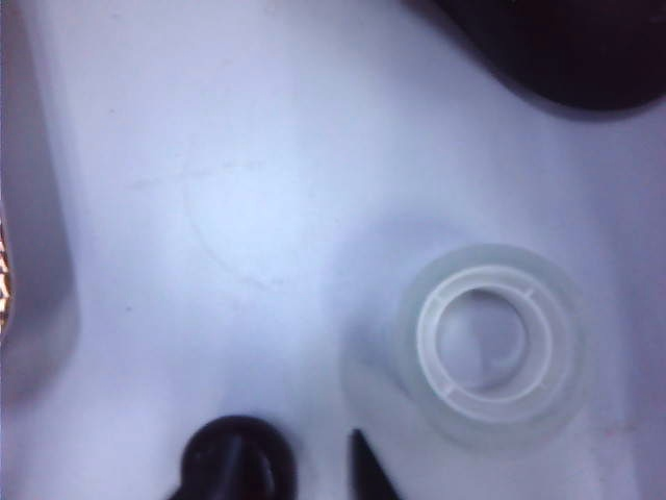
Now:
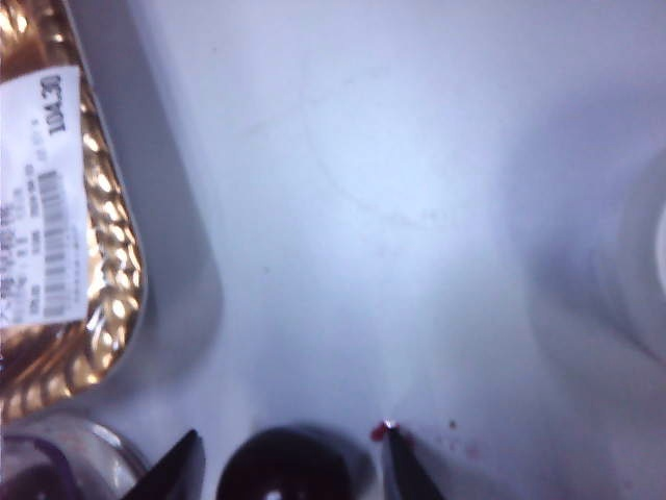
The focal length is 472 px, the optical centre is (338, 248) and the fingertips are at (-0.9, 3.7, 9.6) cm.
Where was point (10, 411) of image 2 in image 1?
out of view
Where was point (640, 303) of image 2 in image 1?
[404, 364]
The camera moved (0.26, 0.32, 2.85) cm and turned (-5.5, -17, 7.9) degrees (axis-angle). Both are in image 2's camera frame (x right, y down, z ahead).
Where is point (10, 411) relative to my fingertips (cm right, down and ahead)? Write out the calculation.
Same point in image 1: out of view, so can't triangulate
Depth ≈ 11.3 cm
Right of the camera = (x − centre x) × depth / focal length = (10 − 338) × 11.3 / 472 = -7.9 cm
Down from the camera = (y − centre y) × depth / focal length = (411 − 248) × 11.3 / 472 = 3.9 cm
From the fingertips = (right, down, depth) − fingertips = (-7.9, 3.9, 11.3) − (-0.9, 3.7, 9.6) = (-7.0, 0.2, 1.7) cm
Between the fingers? no
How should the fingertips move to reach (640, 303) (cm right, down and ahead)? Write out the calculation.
Same point in image 1: (404, 364)
Lens distortion: small
With the camera's turn undone = (404, 364) rotated by (5.5, 17, -7.9) degrees = (569, 304)
Disparity in x = 569 − 640 = -71 px
Pixels from centre = 569 − 338 = 231 px
Depth = (focal length × move right − pixels from centre × move ahead) / disparity = (472 × 0.26 − 231 × 2.85) / (-71) = (122.72 − 658.35) / (-71) = -535.63 / (-71) = 7.5 cm
Right of the camera = (x − centre x) × depth / focal length = (640 − 338) × 7.5 / 472 = 4.8 cm
Down from the camera = (y − centre y) × depth / focal length = (303 − 248) × 7.5 / 472 = 0.9 cm
From the fingertips = (right, down, depth) − fingertips = (4.8, 0.9, 7.5) − (-0.9, 3.7, 9.6) = (5.7, -2.8, -2.1) cm
Between the fingers? no
